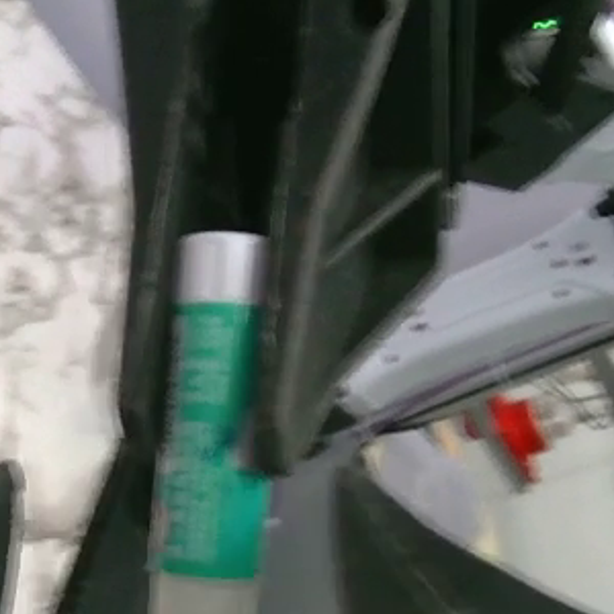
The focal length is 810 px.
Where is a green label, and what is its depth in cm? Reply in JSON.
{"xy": [211, 500], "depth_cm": 13.0}
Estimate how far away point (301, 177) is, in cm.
13.8
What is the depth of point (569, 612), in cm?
8.0
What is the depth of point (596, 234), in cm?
48.1
